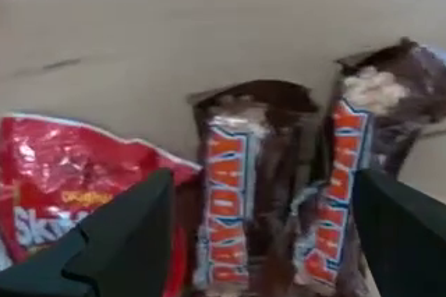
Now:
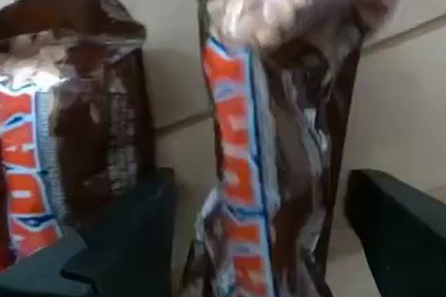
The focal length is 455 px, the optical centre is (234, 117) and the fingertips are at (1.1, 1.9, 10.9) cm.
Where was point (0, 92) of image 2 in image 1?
[217, 134]
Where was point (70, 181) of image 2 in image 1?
[258, 198]
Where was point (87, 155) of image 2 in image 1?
[268, 182]
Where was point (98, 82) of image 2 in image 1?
[286, 138]
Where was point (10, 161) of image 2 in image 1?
[219, 180]
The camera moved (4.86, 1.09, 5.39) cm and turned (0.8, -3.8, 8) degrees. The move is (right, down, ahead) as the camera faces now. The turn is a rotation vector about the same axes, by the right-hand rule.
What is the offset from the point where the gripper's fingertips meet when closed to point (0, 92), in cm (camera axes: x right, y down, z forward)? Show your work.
Same point in image 1: (217, 134)
Lens distortion: small
Corrected for the turn = (217, 134) rotated by (-0.8, 3.8, -8) degrees = (250, 140)
Shift in x = 250 - 0 = 250 px
Pixels from centre = 250 - 234 = 16 px
Depth = (focal length * move right - pixels from centre * move ahead) / shift = (455 * 4.86 - 16 * 5.39) / 250 = (2211.3 - 86.24) / 250 = 2125.06 / 250 = 8.5 cm
Right of the camera = (x - centre x) * depth / focal length = (0 - 234) * 8.5 / 455 = -4.4 cm
Down from the camera = (y - centre y) * depth / focal length = (92 - 117) * 8.5 / 455 = -0.5 cm
Offset = (right, down, depth) - fingertips = (-4.4, -0.5, 8.5) - (1.1, 1.9, 10.9) = (-5.5, -2.4, -2.4) cm
If I closed now, would that point be between the fingertips? no
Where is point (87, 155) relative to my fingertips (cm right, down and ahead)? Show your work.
Same point in image 1: (268, 182)
Lens distortion: small
Corrected for the turn = (268, 182) rotated by (-0.8, 3.8, -8) degrees = (308, 181)
Shift in x = 308 - 87 = 221 px
Pixels from centre = 308 - 234 = 74 px
Depth = (focal length * move right - pixels from centre * move ahead) / shift = (455 * 4.86 - 74 * 5.39) / 221 = (2211.3 - 398.86) / 221 = 1812.44 / 221 = 8.2 cm
Right of the camera = (x - centre x) * depth / focal length = (87 - 234) * 8.2 / 455 = -2.6 cm
Down from the camera = (y - centre y) * depth / focal length = (155 - 117) * 8.2 / 455 = 0.7 cm
Offset = (right, down, depth) - fingertips = (-2.6, 0.7, 8.2) - (1.1, 1.9, 10.9) = (-3.7, -1.2, -2.7) cm
If I closed now, would that point be between the fingertips? no
